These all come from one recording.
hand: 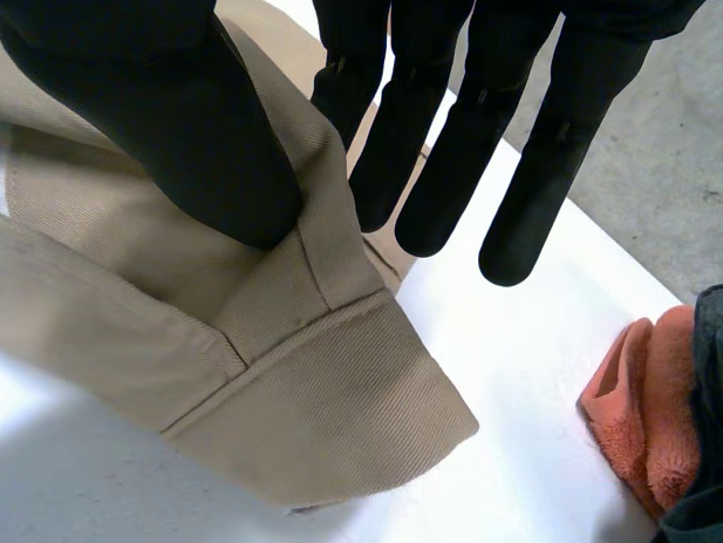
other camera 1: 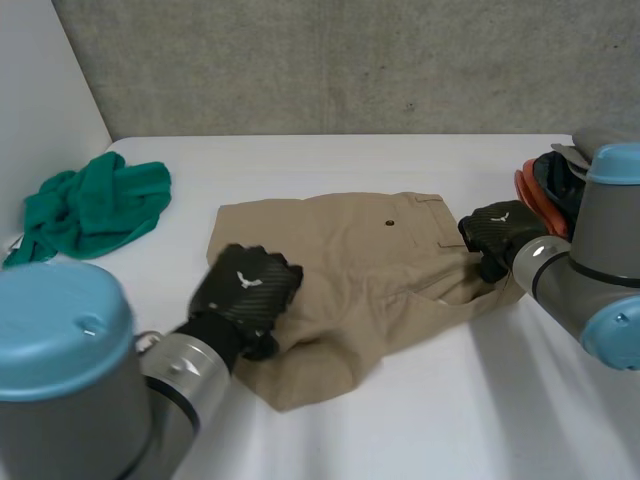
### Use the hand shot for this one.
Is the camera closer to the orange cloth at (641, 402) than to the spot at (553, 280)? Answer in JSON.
{"answer": true}

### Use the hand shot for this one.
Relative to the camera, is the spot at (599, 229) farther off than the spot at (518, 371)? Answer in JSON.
{"answer": true}

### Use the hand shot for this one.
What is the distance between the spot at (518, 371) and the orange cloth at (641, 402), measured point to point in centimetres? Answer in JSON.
{"answer_cm": 8.7}

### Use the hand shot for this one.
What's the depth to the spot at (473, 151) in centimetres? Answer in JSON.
{"answer_cm": 12.9}

